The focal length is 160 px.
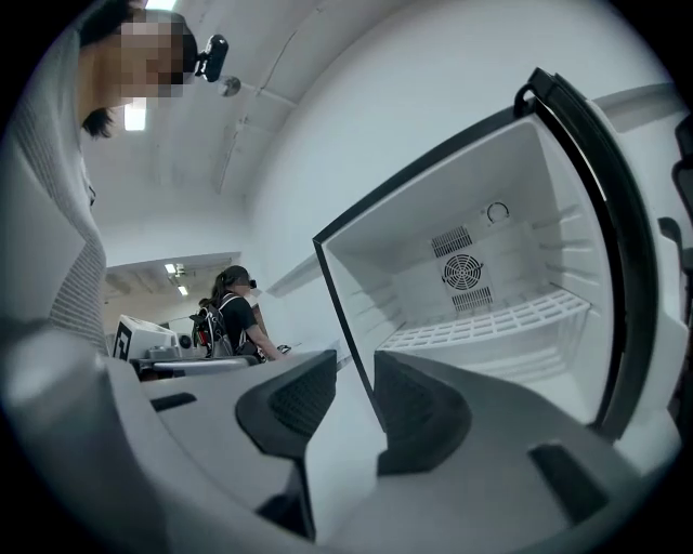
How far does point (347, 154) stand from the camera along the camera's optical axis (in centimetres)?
97.7

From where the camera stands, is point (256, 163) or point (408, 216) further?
point (256, 163)

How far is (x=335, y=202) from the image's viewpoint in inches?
43.92

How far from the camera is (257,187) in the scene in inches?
79.54

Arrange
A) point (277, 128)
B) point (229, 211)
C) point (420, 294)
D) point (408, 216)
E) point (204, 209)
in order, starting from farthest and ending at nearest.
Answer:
point (229, 211) > point (204, 209) > point (277, 128) > point (420, 294) > point (408, 216)

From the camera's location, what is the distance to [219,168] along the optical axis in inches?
69.96

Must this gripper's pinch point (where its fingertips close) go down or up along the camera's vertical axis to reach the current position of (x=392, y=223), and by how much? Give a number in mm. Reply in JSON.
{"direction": "up", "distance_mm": 146}

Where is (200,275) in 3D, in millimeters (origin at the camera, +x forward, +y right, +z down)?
(2279, -2631, 33)

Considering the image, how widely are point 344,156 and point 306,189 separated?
0.457 meters

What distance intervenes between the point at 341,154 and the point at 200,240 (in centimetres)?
221.6

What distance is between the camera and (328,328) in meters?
1.453

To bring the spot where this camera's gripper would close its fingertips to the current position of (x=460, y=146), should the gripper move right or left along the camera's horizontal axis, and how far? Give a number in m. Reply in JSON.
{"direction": "right", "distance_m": 0.136}

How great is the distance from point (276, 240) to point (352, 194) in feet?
3.737

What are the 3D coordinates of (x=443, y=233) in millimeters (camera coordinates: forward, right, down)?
(354, 219, -96)

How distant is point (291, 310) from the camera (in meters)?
1.896

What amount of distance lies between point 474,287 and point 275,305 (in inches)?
93.51

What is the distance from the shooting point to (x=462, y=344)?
204mm

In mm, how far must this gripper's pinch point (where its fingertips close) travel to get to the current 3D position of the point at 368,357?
220

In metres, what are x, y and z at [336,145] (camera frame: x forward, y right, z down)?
(1.022, -0.109, -0.942)

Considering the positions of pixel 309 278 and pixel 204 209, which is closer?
pixel 309 278

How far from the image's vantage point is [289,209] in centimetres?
149.6

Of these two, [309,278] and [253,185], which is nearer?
[309,278]

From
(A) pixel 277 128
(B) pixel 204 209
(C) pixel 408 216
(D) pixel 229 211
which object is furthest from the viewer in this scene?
(D) pixel 229 211

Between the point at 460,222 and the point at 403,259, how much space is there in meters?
0.169

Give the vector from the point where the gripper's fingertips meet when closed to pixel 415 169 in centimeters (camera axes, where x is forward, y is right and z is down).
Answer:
(7.7, 9.0, -18.8)

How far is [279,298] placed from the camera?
207.0cm

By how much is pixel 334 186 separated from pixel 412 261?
948 mm
